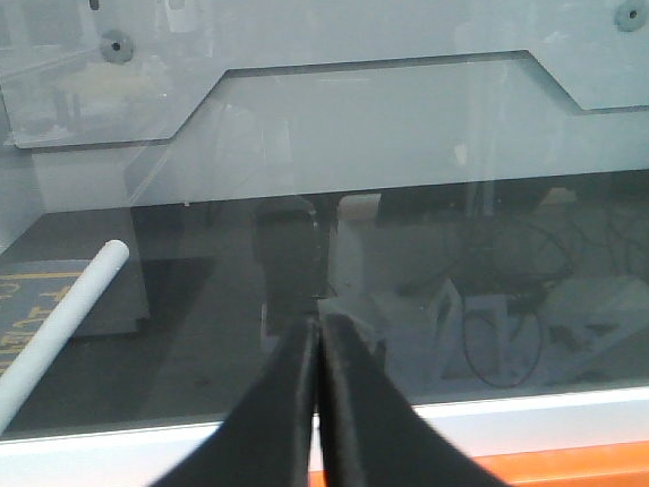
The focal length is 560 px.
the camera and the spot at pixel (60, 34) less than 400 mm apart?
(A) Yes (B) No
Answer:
B
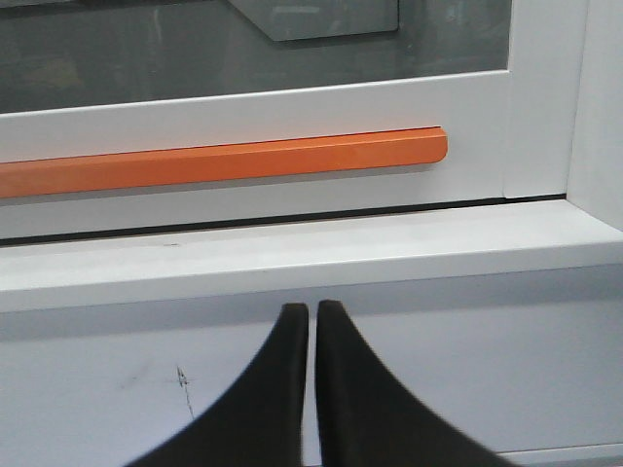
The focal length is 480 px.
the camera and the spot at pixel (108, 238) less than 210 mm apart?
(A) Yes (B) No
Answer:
B
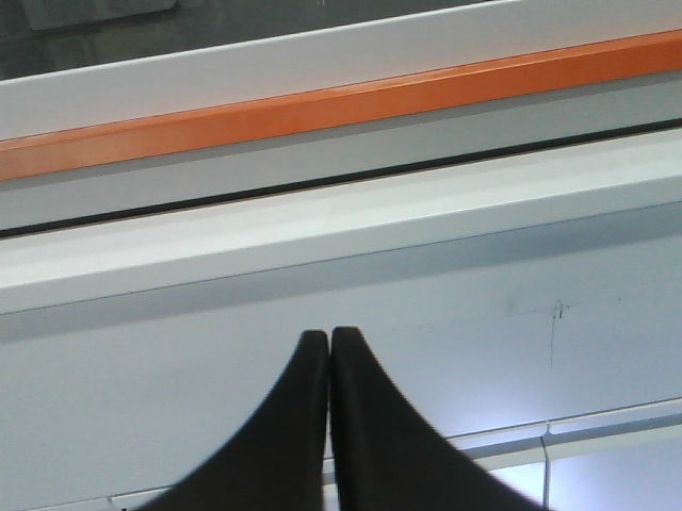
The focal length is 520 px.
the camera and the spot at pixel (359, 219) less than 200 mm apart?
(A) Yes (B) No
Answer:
B
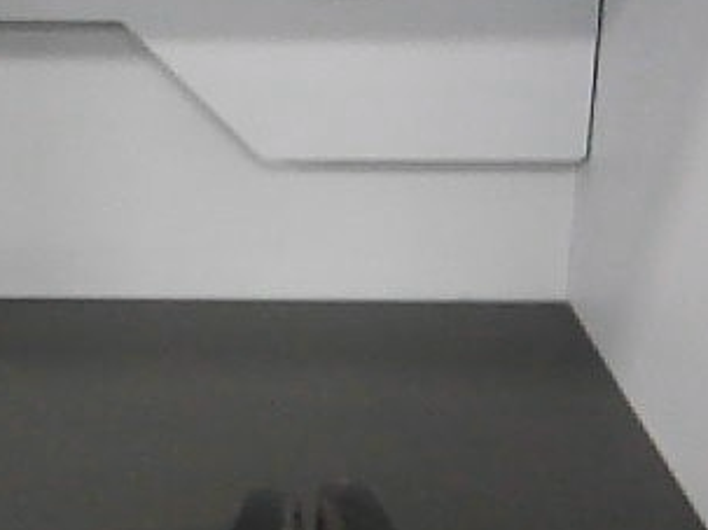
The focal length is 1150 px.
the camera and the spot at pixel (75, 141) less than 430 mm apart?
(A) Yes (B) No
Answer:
B
